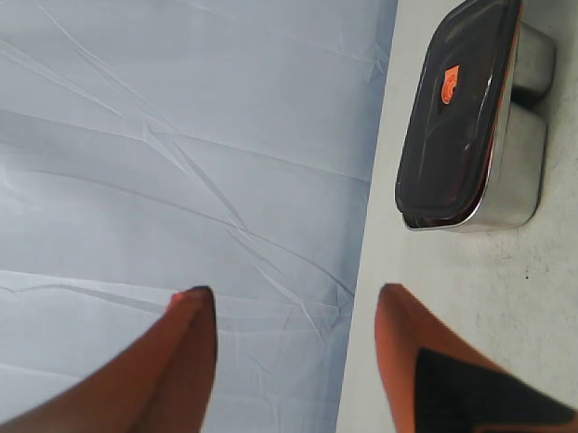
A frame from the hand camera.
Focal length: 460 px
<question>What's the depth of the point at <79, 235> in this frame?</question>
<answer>about 0.709 m</answer>
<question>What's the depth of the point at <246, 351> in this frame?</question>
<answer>about 0.754 m</answer>
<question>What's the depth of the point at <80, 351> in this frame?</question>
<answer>about 0.691 m</answer>
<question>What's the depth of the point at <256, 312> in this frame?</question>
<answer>about 0.769 m</answer>
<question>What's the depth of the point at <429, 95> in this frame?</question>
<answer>about 0.487 m</answer>
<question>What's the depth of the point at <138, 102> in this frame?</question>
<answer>about 0.761 m</answer>
